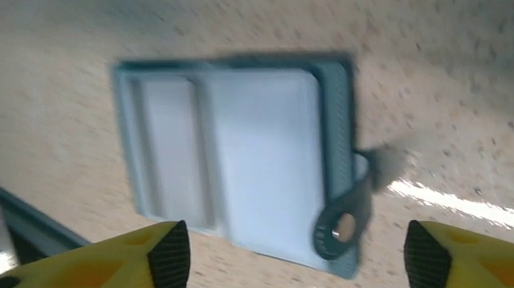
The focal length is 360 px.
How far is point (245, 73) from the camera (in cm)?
16.4
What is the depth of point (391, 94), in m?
0.143
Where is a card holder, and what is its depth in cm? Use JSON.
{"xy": [239, 151], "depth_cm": 17.5}
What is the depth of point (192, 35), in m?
0.188
